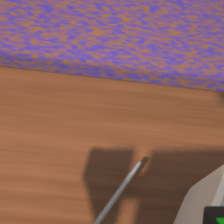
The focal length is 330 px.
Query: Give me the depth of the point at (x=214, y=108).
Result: 24.0 centimetres
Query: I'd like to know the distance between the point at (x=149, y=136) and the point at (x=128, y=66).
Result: 113.3 centimetres
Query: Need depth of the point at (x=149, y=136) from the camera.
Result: 22.5 centimetres
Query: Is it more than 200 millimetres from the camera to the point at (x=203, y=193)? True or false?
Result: false
